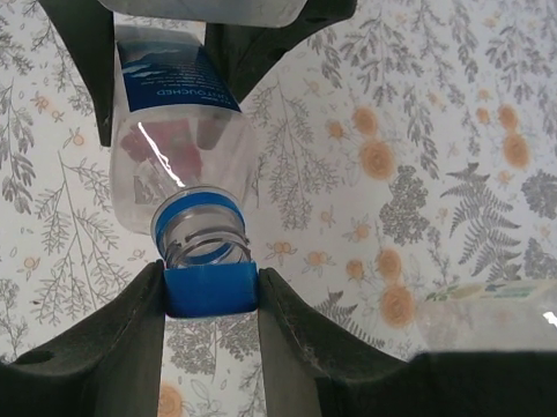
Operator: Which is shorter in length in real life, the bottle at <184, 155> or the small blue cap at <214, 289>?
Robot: the small blue cap
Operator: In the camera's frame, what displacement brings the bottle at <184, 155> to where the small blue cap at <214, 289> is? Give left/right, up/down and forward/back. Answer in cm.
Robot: right 1.0cm; down 4.2cm; back 2.1cm
